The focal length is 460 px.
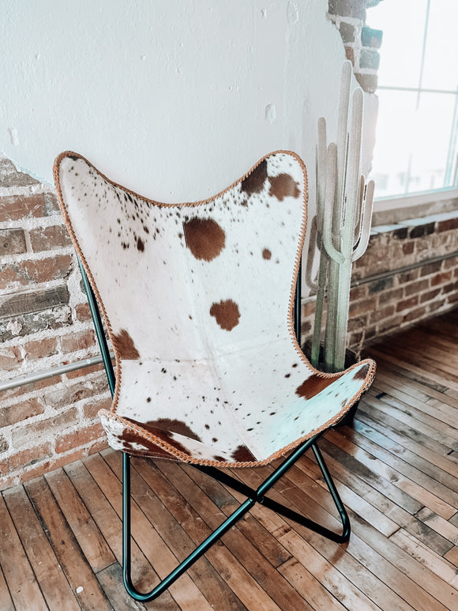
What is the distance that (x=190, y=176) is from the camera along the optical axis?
5.12 ft

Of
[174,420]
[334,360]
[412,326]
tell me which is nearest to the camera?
[174,420]

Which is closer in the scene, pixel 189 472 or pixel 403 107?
pixel 189 472

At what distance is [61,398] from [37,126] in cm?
88

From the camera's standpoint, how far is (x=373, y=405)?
196cm

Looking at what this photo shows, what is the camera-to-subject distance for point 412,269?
254 cm

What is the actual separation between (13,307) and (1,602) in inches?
31.1

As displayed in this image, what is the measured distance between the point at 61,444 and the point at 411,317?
204 centimetres

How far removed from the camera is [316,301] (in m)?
1.93

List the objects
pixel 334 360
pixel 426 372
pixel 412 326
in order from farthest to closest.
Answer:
pixel 412 326
pixel 426 372
pixel 334 360

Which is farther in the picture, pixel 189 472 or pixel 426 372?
pixel 426 372

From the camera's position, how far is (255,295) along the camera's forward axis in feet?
4.75

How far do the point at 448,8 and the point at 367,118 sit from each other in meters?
1.00

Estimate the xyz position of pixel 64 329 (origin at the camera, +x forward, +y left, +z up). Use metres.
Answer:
(1.51, 0.54, -0.08)

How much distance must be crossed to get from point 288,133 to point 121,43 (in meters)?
0.69

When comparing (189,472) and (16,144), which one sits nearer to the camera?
(16,144)

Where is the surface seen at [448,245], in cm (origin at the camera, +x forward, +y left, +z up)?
(271, -131, 36)

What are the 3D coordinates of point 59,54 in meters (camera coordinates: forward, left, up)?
(1.24, 0.46, 0.68)

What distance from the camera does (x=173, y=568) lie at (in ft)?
4.09

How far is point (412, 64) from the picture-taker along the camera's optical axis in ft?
7.72

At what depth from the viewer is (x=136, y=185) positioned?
147cm

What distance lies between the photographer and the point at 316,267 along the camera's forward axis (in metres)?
1.98

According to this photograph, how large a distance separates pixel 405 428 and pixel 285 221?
100 centimetres
